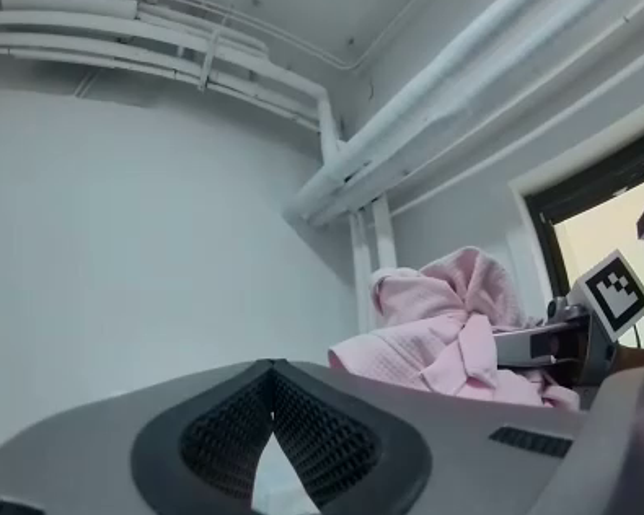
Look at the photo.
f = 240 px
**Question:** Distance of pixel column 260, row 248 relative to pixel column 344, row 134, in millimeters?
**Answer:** Roughly 1096 millimeters.

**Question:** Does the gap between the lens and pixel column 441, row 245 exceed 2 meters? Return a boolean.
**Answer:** False

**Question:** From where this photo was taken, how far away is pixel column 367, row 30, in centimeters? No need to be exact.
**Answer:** It's 134 centimeters away.

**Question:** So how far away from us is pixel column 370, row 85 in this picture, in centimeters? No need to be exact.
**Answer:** Somewhere near 156 centimeters.

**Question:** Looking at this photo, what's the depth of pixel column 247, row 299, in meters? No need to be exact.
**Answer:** Roughly 1.13 meters.

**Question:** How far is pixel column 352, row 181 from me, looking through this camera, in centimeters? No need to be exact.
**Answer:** Maybe 120 centimeters.

